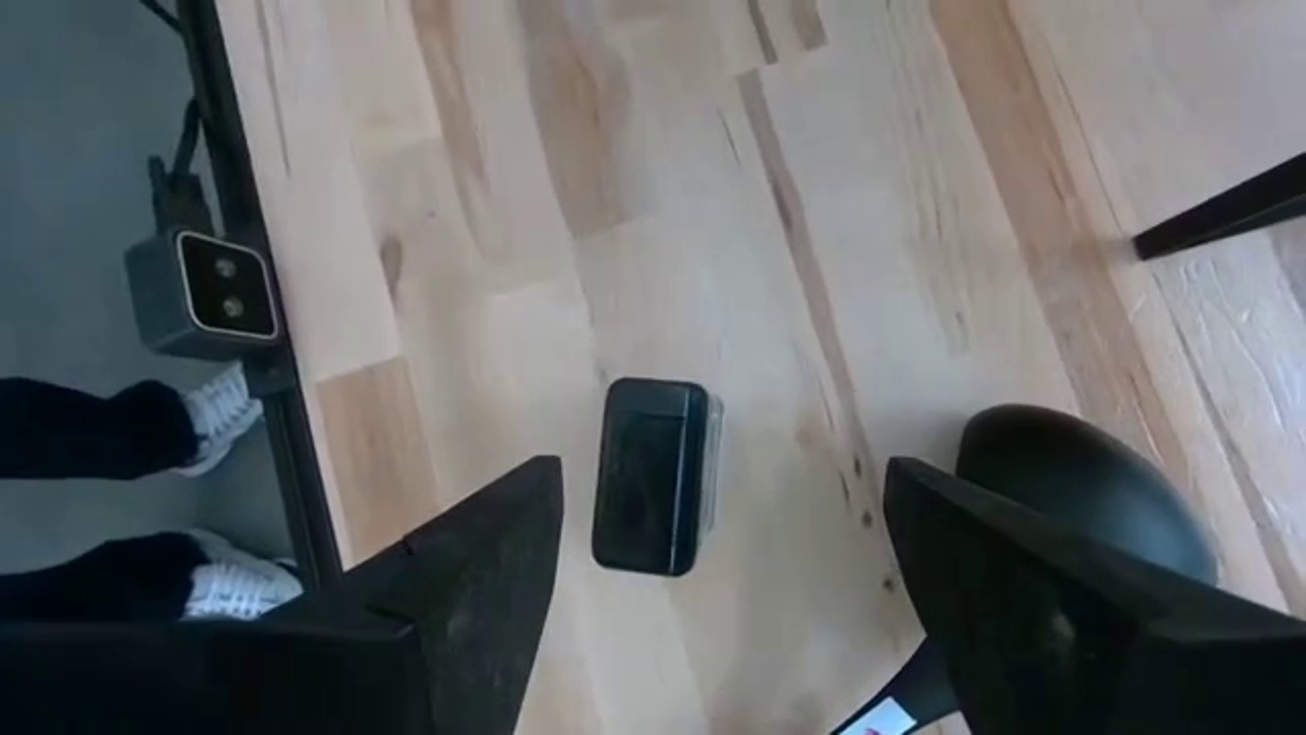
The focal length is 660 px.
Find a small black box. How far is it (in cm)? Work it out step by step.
Location: (658, 474)
Edges: (648, 572), (667, 381)
Size in pixels = sqrt((667 - 648)**2 + (572 - 381)**2) = 192 px
Actual size ~ 5.6 cm
Depth = focal length * actual size / size in pixels = 660 * 5.6 / 192 = 19.2 cm
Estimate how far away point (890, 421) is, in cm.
26.7
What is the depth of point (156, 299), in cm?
25.6
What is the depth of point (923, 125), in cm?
27.6
